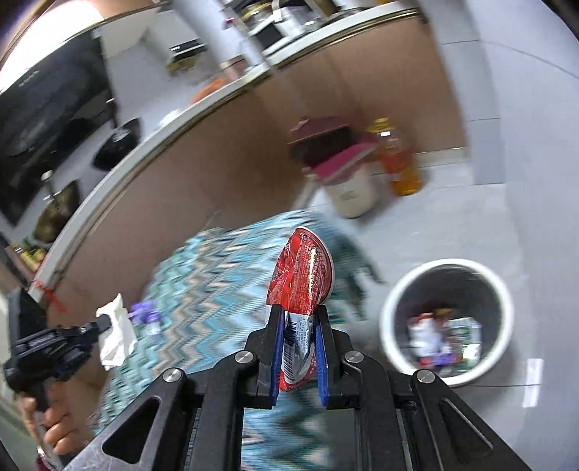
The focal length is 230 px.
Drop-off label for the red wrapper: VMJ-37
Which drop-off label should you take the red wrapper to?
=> The red wrapper should go to the drop-off labelled VMJ-37.
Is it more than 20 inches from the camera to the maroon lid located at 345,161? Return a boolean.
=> True
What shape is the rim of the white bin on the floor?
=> The rim of the white bin is round.
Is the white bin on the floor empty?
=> No, there are colourful items inside the white bin.
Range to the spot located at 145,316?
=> 18.7 inches.
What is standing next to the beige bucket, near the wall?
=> An orange bottle.
